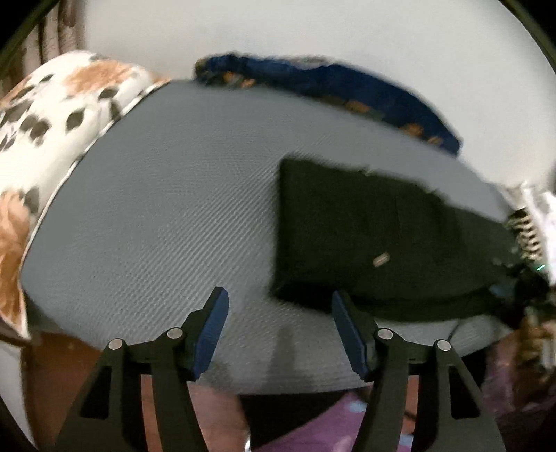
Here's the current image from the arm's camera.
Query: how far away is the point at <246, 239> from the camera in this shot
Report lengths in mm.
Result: around 213mm
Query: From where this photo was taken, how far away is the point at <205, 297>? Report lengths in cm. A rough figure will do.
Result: around 17cm
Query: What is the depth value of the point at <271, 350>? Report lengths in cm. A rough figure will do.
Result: around 16cm
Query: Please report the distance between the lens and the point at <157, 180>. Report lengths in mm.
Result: around 234mm
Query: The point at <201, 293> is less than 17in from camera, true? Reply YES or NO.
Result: YES
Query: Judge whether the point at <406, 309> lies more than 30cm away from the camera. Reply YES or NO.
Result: NO
